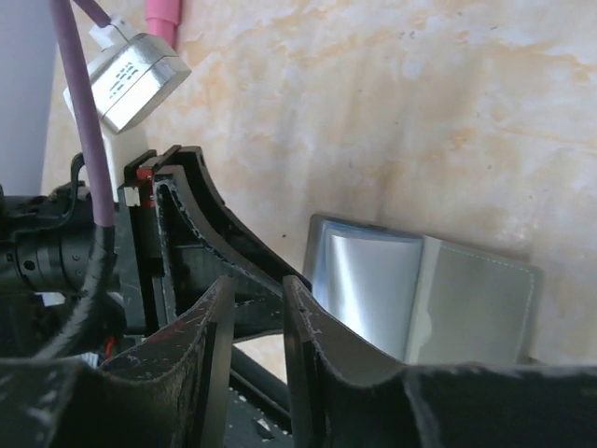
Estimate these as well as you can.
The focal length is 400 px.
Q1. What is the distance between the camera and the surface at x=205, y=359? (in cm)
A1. 8.1 cm

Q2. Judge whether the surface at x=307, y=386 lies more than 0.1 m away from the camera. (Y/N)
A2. N

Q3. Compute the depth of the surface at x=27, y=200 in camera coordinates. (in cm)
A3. 21.2 cm

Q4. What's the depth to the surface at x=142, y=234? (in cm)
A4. 19.2 cm

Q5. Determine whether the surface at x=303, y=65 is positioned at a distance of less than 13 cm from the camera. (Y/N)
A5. N

